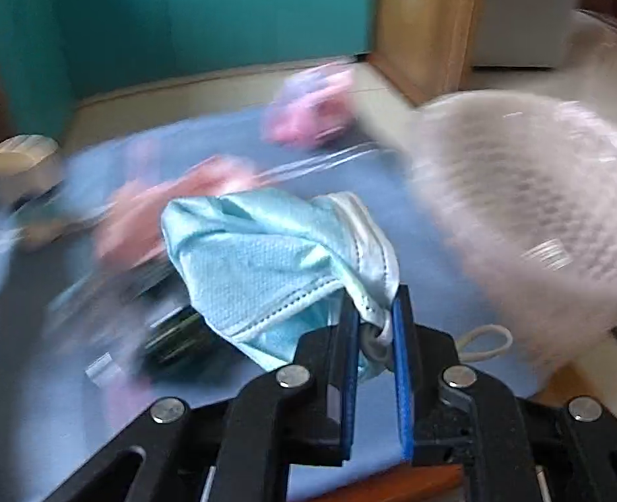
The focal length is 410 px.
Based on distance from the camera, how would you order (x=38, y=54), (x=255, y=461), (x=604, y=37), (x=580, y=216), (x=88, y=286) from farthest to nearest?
(x=604, y=37)
(x=38, y=54)
(x=580, y=216)
(x=88, y=286)
(x=255, y=461)

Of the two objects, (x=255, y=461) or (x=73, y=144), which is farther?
(x=73, y=144)

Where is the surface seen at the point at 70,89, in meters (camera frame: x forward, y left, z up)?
(1.351, 0.997, 0.602)

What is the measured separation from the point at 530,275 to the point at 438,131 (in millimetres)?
158

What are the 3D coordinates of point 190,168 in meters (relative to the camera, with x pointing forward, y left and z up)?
(0.382, 0.118, 0.077)

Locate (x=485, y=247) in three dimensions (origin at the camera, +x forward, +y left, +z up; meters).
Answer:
(0.241, -0.112, 0.001)

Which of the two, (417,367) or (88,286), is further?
(88,286)

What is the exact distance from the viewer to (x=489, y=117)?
1.276 ft

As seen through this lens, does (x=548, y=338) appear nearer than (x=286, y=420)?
No

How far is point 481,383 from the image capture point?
0.236 ft

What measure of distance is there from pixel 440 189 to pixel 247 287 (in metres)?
0.189

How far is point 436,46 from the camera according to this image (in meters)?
1.150

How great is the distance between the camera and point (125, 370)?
24.0 centimetres

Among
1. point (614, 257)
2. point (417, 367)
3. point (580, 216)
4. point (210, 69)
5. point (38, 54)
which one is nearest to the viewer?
point (417, 367)

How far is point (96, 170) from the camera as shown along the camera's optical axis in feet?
1.279

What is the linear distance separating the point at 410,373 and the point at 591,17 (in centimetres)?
483.1

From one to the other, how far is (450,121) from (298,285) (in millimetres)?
284

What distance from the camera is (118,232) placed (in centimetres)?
26.8

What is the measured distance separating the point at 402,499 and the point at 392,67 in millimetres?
1611

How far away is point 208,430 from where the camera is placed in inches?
2.90

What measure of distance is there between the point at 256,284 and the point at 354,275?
3.2 centimetres

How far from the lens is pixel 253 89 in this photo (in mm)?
1500

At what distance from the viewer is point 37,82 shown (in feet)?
3.401
